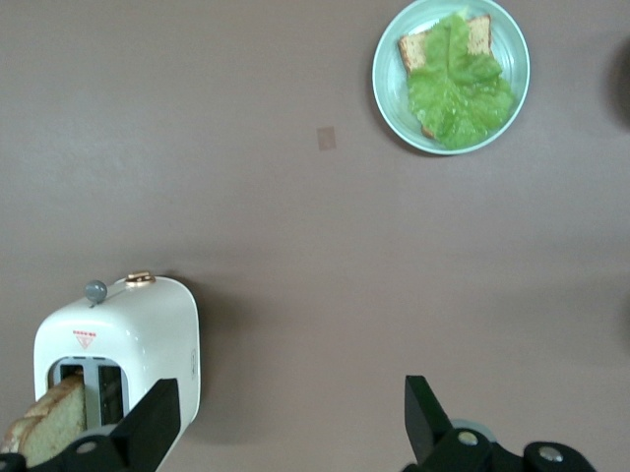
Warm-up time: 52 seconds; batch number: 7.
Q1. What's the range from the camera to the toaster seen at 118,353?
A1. Around 40.5 cm

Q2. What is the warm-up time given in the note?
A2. 52 seconds

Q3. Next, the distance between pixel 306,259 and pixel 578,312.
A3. Around 39.3 cm

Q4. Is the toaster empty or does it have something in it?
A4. It has bread in it, sticking out of the slot.

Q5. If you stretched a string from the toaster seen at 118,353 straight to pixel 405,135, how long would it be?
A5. Around 42.7 cm

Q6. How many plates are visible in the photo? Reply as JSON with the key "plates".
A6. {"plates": 1}

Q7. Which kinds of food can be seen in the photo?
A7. Sliced bread and a green lettuce leaf can be seen.

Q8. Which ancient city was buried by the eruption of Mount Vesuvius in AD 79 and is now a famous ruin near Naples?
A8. Pompeii

